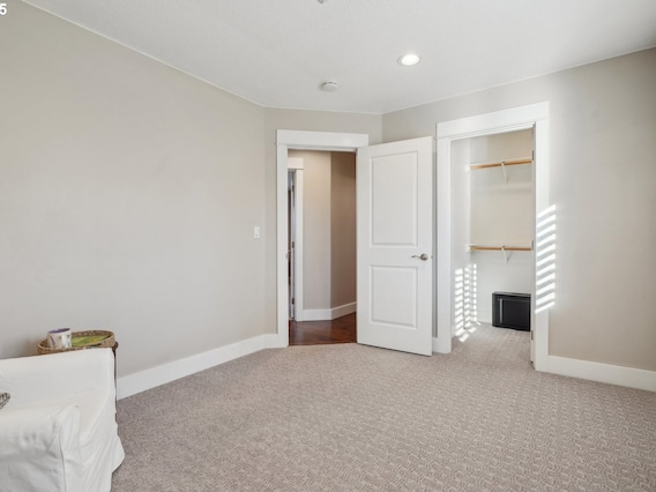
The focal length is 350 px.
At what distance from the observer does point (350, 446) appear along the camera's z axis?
1893mm

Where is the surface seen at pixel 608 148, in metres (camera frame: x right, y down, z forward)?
(2.14, -0.75, 2.74)

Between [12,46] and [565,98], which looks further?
[565,98]

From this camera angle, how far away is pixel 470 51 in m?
2.61

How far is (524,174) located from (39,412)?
501 cm

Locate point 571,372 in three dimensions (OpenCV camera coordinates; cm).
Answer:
(197, 102, 290)

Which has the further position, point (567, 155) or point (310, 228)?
point (310, 228)

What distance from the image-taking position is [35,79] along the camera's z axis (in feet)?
6.74

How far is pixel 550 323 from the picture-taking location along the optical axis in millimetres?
2986

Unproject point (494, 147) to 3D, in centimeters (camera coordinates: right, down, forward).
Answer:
(215, -127, 461)

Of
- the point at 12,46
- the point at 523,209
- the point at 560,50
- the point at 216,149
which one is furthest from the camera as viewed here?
the point at 523,209

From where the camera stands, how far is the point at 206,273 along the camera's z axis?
310cm

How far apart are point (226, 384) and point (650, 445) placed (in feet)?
8.63

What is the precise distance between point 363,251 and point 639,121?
2439 mm

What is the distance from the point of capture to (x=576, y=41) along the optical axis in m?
2.49

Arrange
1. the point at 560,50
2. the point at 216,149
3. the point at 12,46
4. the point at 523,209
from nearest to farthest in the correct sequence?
the point at 12,46
the point at 560,50
the point at 216,149
the point at 523,209

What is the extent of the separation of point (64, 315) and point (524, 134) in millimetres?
5041

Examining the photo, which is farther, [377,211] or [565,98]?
[377,211]

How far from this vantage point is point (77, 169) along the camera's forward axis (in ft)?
7.38

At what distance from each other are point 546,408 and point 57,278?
3.21 meters

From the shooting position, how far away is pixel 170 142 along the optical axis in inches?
110

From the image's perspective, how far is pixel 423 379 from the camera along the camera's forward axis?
284 centimetres

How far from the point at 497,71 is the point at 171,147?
107 inches
